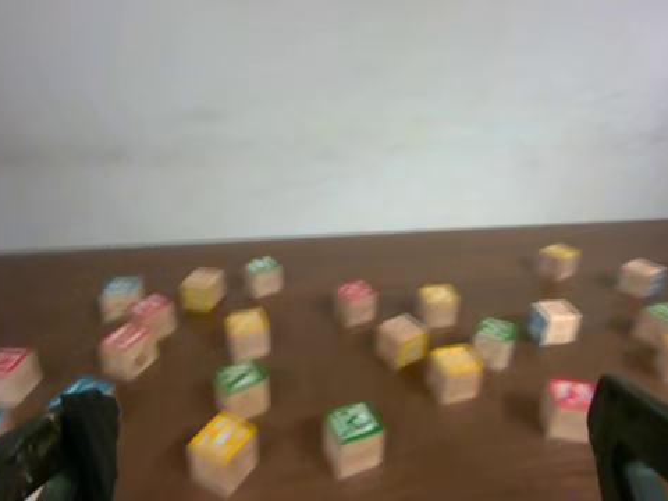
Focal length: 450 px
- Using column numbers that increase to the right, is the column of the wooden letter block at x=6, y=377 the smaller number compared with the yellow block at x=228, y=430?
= yes
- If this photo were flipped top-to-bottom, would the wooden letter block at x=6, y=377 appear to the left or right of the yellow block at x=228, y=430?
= left
